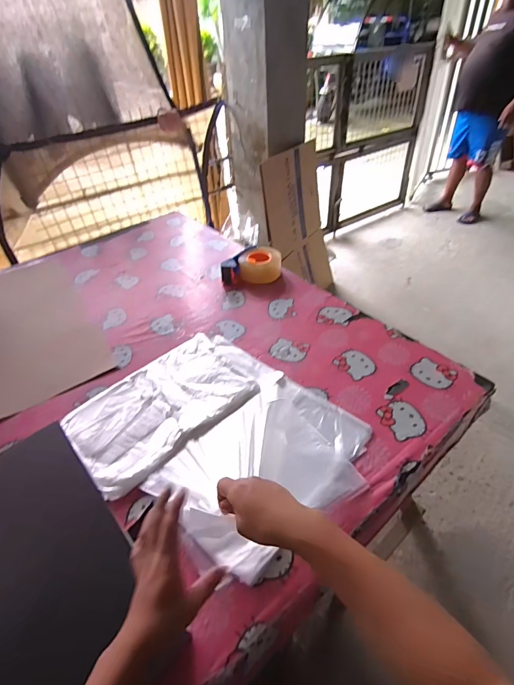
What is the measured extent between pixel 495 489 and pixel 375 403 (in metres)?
1.101

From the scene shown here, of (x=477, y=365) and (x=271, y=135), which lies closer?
(x=271, y=135)

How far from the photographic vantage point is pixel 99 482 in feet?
1.942

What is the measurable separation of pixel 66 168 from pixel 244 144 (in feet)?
2.916

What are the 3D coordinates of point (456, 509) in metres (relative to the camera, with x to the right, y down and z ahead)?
(0.739, 0.617, 1.376)

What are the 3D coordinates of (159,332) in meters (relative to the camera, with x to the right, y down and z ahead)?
(-0.230, -0.025, 0.871)

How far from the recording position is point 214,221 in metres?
2.610

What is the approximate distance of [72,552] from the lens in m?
0.594

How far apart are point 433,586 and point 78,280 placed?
56.37 inches

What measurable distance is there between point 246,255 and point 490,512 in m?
1.283

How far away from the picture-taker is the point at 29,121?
153.1cm

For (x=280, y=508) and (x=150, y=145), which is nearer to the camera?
(x=280, y=508)

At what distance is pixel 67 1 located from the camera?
58.31 inches

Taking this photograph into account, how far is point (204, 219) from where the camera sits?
2160 millimetres

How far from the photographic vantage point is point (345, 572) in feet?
1.237

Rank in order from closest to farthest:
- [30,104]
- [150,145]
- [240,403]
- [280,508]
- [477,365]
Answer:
[280,508] < [240,403] < [30,104] < [150,145] < [477,365]

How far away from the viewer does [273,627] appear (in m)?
0.458

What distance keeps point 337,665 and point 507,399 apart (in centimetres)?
149.6

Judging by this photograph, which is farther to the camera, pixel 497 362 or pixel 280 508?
pixel 497 362

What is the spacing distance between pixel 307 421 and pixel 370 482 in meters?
0.143

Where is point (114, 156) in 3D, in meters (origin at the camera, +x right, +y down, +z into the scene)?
(-0.679, -0.886, 1.724)

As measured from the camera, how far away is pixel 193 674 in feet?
1.385

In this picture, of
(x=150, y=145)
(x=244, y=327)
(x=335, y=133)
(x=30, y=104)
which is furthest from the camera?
(x=335, y=133)
